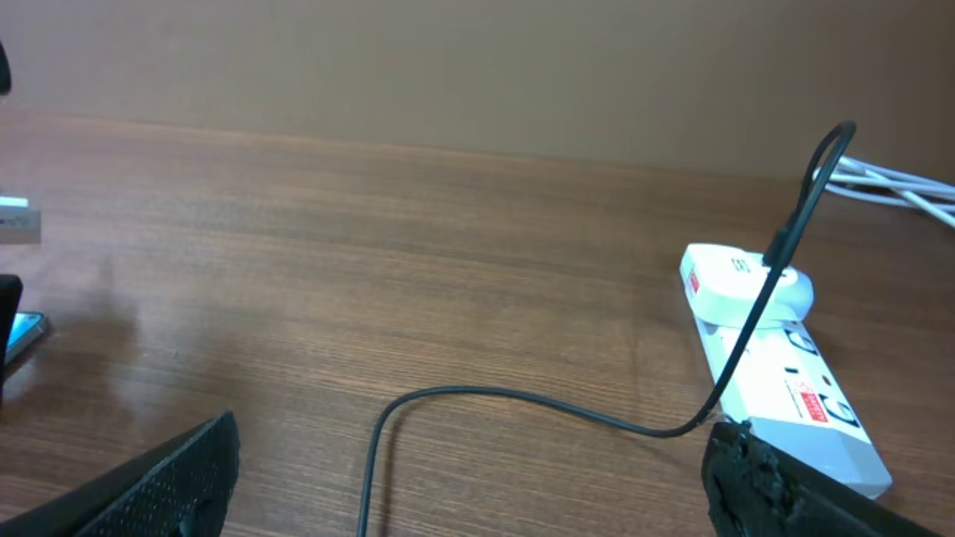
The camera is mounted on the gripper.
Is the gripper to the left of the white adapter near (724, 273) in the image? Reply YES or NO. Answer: YES.
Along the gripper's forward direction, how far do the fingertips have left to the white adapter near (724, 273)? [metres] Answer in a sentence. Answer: Moving straight along its axis, the tool tip reaches the level of the white adapter near (724, 273) after 0.204 m.
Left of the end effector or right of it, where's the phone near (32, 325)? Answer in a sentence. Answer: From the hand's current position, the phone near (32, 325) is to the left.
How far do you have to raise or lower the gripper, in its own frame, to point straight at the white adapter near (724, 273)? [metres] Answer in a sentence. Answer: The up/down move of the end effector in its own frame that lines it up with the white adapter near (724, 273) is 0.059 m down.
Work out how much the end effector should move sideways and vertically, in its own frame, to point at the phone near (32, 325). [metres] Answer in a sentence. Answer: In the gripper's frame, pointing the fingers straight at the phone near (32, 325) calls for a shift of 0.281 m left and 0.089 m down.
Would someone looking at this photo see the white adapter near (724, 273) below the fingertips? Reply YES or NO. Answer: NO.
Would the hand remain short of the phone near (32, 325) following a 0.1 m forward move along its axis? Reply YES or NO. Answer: YES.
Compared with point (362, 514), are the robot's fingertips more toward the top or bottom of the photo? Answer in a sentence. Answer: The robot's fingertips are nearer the top of the photo than point (362, 514).
